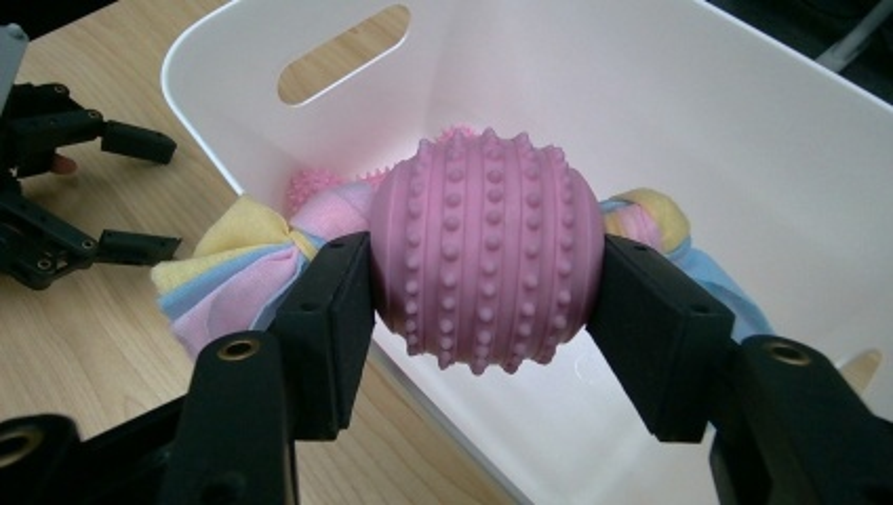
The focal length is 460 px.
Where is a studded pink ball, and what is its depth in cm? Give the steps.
Location: (487, 232)
Opposite edges: (374, 257), (604, 244)
Span in the image = sqrt((604 - 374)^2 + (257 - 244)^2) = 230 px
Real span ≈ 4.7 cm
Distance = focal length * real span / span in the image = 460 * 4.7 / 230 = 9.4 cm
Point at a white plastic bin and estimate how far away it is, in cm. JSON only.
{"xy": [683, 110], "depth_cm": 21.2}
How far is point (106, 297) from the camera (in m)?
0.280
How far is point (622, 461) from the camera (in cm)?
23.3
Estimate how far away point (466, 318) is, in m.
0.094
